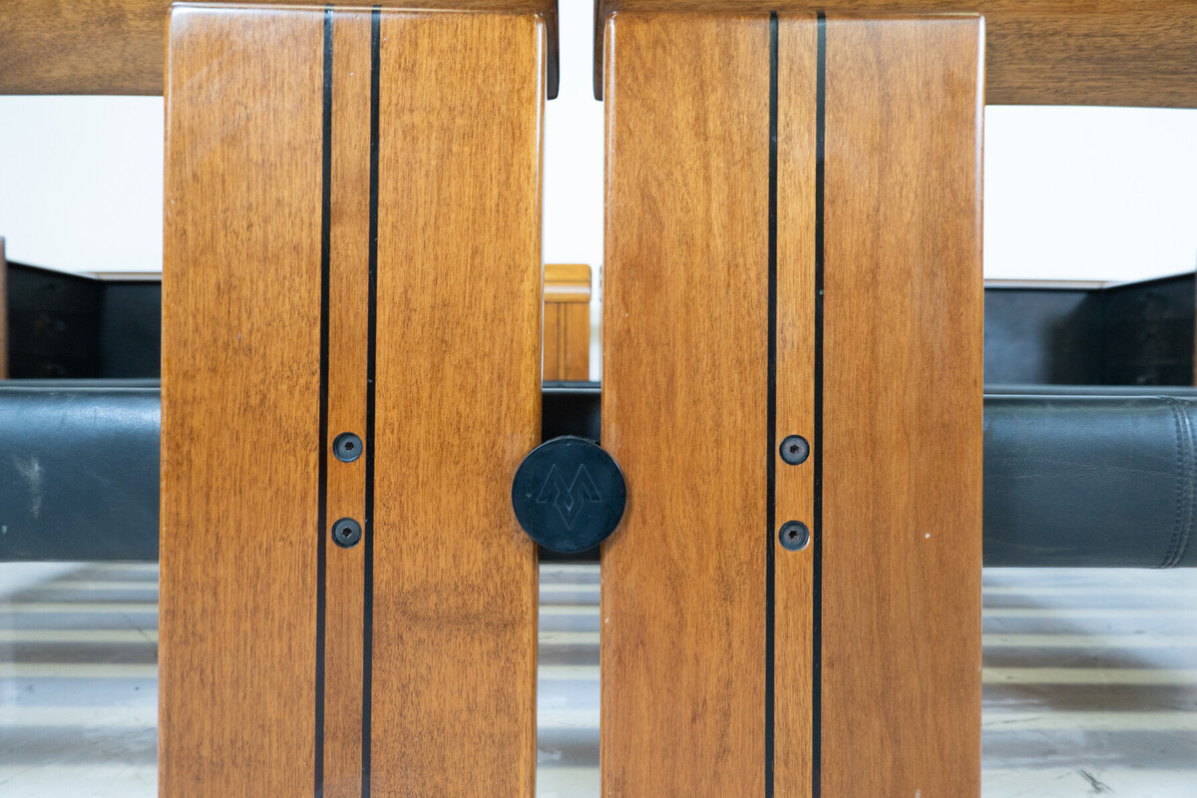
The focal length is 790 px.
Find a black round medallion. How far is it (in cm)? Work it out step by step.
Pixel: (569, 494)
Opposite edges: (558, 438), (580, 551)
Size in pixels = sqrt((580 - 558)^2 + (551 - 438)^2) = 115 px
Actual size: about 4.5 cm
Distance from the camera = focal length * actual size / size in pixels = 790 * 4.5 / 115 = 30.9 cm
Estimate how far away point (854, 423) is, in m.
0.317
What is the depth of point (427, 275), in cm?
31.5
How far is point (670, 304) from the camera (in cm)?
31.5
